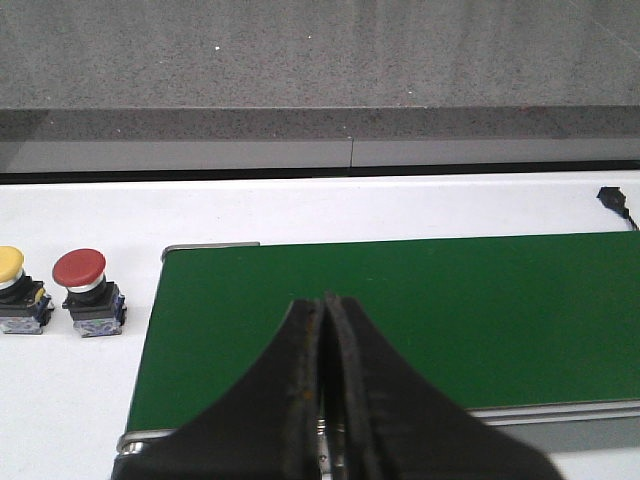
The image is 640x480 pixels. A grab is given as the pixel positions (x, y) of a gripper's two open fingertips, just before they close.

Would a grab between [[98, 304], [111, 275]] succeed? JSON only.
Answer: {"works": false, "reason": "too_narrow"}

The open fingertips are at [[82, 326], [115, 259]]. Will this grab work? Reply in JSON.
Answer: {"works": true}

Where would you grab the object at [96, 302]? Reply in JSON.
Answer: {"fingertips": [[49, 307], [126, 274]]}

